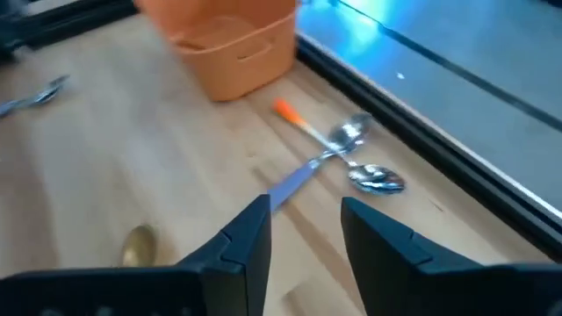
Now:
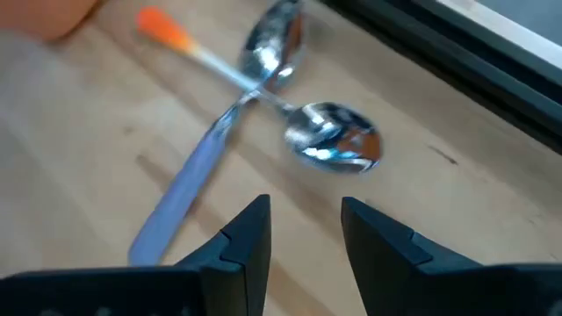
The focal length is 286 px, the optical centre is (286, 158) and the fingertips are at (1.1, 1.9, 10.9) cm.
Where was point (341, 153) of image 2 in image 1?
[387, 184]
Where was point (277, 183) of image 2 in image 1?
[339, 200]
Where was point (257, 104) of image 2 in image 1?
[335, 158]
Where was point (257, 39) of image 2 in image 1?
[343, 127]
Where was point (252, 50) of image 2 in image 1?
[340, 131]
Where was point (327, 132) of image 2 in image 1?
[377, 176]
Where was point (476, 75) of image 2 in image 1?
[457, 169]
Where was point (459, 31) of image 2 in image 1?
[451, 148]
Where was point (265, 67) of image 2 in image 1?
[345, 141]
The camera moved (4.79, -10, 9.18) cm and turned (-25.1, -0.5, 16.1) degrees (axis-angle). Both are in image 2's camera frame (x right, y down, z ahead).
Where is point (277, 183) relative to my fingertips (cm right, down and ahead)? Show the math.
Same point in image 1: (339, 200)
Lens distortion: small
Without the rotation = (339, 200) rotated by (25.1, 0.5, -16.1) degrees = (336, 56)
Shift in y = 56 - 183 = -127 px
Pixels from centre = 56 - 158 = -102 px
Depth = (focal length * move down - pixels from centre * move ahead) / shift = (286 * (-10) - (-102) * 9.18) / (-127) = (-2860 - (-936.36)) / (-127) = -1923.64 / (-127) = 15.1 cm
Right of the camera = (x - centre x) * depth / focal length = (277 - 286) * 15.1 / 286 = -0.5 cm
Down from the camera = (y - centre y) * depth / focal length = (183 - 158) * 15.1 / 286 = 1.3 cm
From the fingertips = (right, down, depth) - fingertips = (-0.5, 1.3, 15.1) - (1.1, 1.9, 10.9) = (-1.6, -0.6, 4.2) cm
Between the fingers? no
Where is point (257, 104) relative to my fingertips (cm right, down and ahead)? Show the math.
Same point in image 1: (335, 158)
Lens distortion: small
Without the rotation = (335, 158) rotated by (25.1, 0.5, -16.1) degrees = (322, 9)
Shift in y = 9 - 104 = -95 px
Pixels from centre = 9 - 158 = -149 px
Depth = (focal length * move down - pixels from centre * move ahead) / shift = (286 * (-10) - (-149) * 9.18) / (-95) = (-2860 - (-1367.82)) / (-95) = -1492.18 / (-95) = 15.7 cm
Right of the camera = (x - centre x) * depth / focal length = (257 - 286) * 15.7 / 286 = -1.6 cm
Down from the camera = (y - centre y) * depth / focal length = (104 - 158) * 15.7 / 286 = -3.0 cm
From the fingertips = (right, down, depth) - fingertips = (-1.6, -3.0, 15.7) - (1.1, 1.9, 10.9) = (-2.7, -4.9, 4.8) cm
Between the fingers? no
